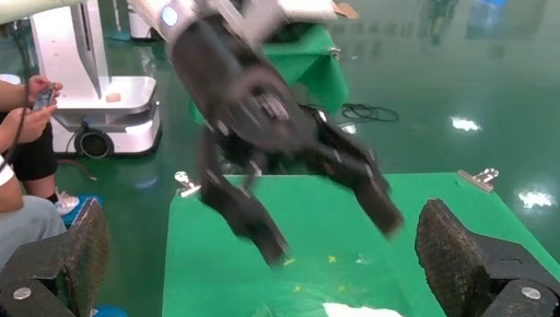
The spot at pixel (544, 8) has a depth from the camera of 4.24 m.
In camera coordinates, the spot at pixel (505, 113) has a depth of 2.65 m.
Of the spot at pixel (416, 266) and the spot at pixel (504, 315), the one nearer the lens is the spot at pixel (504, 315).
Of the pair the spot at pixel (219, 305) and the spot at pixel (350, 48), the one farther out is the spot at pixel (350, 48).
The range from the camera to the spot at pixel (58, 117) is 2.09 m.
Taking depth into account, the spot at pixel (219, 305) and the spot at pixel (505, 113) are 2.41 m apart.
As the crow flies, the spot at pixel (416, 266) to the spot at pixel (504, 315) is 0.66 m.
